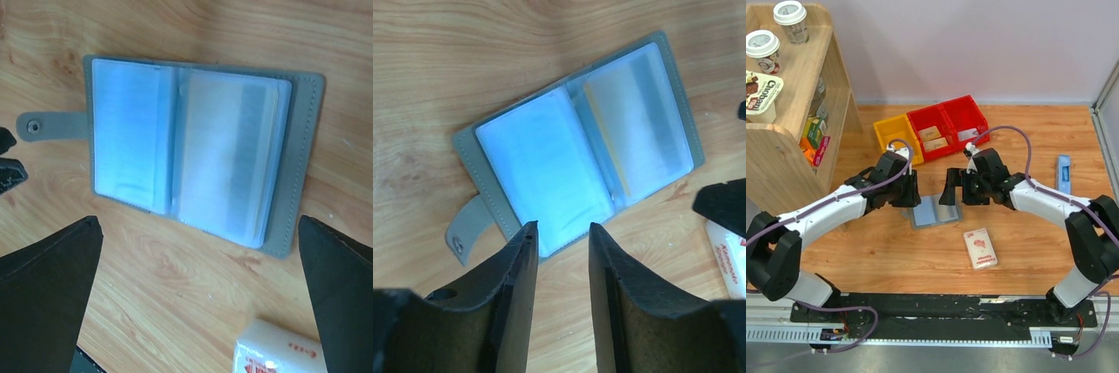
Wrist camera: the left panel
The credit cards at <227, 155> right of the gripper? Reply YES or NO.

YES

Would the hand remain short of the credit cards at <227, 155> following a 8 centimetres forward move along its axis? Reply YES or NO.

NO

